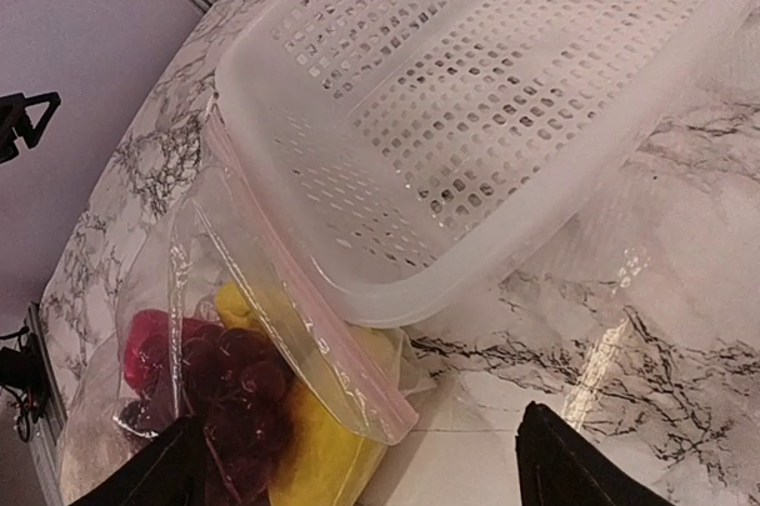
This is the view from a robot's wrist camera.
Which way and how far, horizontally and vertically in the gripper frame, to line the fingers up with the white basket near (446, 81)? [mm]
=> right: 66 mm and up: 49 mm
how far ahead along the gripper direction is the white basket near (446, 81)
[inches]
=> 9.6 in
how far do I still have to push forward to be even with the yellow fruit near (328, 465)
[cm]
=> 4.4 cm
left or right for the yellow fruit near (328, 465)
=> left
